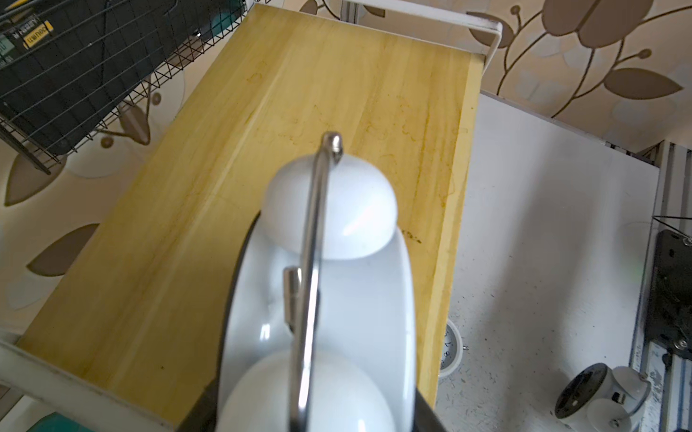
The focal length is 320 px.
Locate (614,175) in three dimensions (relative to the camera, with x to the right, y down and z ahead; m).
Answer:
(0.498, -0.072, 0.657)

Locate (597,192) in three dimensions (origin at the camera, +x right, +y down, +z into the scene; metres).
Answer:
(0.454, -0.040, 0.635)

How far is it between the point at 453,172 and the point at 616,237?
21.78 inches

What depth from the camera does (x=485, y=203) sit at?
602 mm

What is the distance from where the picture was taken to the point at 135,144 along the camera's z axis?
434 millimetres

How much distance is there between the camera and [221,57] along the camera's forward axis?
0.24m

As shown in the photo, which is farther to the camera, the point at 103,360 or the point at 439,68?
the point at 439,68

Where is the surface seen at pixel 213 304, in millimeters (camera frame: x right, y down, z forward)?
(-68, 42, 155)

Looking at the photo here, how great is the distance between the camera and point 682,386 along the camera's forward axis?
19.32 inches

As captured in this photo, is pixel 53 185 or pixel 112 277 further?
pixel 53 185

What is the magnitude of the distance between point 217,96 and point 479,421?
19.13 inches

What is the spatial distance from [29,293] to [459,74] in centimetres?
54.7

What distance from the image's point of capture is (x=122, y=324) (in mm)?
146

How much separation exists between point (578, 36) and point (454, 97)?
1.969 ft

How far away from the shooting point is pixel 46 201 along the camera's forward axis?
0.34 meters

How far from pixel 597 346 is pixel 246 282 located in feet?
1.98

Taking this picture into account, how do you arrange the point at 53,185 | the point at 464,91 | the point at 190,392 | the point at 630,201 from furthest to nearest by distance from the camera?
the point at 630,201, the point at 53,185, the point at 464,91, the point at 190,392

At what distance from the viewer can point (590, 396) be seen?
0.40m

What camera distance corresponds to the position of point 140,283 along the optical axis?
0.16m

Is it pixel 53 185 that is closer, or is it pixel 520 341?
pixel 53 185

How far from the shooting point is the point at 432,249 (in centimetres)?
18.2

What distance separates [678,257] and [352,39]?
648 millimetres

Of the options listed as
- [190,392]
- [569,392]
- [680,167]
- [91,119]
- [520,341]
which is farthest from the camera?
[680,167]
